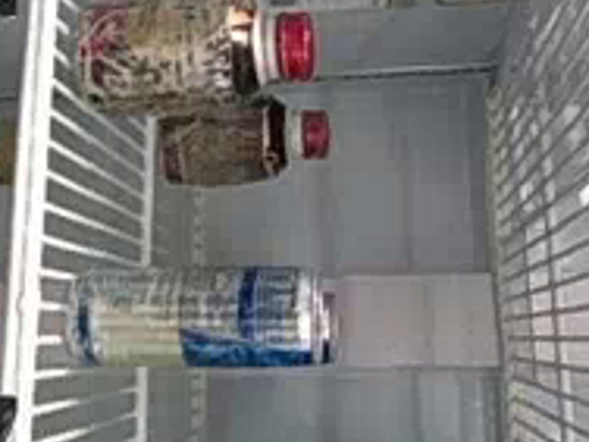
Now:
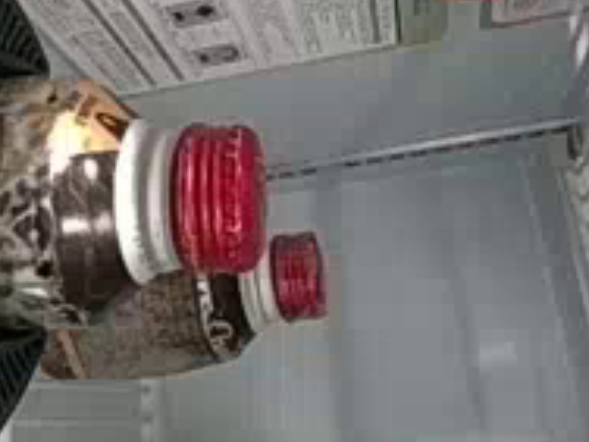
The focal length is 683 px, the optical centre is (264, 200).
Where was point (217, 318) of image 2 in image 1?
[271, 149]
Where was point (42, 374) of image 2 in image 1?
[162, 177]
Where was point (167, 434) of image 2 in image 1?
[212, 239]
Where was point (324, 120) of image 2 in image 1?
[336, 46]
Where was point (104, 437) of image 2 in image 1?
[179, 230]
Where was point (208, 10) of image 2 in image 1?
out of view
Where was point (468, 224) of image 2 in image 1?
[419, 125]
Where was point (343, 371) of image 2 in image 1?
[327, 211]
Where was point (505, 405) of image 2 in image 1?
[427, 240]
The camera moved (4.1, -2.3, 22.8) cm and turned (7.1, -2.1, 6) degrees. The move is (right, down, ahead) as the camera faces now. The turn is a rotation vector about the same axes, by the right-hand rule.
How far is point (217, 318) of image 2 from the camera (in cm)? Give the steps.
In image 1: (271, 149)
Lens distortion: small
Corrected for the turn = (271, 149) rotated by (-7.1, 2.1, -6) degrees = (295, 232)
Shift in y = 232 - 318 = -86 px
Pixels from centre = 232 - 200 = 32 px
Depth = (focal length · move down - pixels from centre · move ahead) / shift = (683 · (-2.3) - 32 · 22.8) / (-86) = (-1570.9 - 729.6) / (-86) = -2300.5 / (-86) = 26.8 cm
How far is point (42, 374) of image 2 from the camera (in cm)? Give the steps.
In image 1: (162, 177)
Lens distortion: small
Corrected for the turn = (162, 177) rotated by (-7.1, 2.1, -6) degrees = (190, 271)
Shift in x = 190 - 42 = 148 px
Pixels from centre = 190 - 264 = -74 px
Depth = (focal length · move right - pixels from centre · move ahead) / shift = (683 · 4.1 - (-74) · 22.8) / 148 = (2800.3 - (-1687.2)) / 148 = 4487.5 / 148 = 30.3 cm
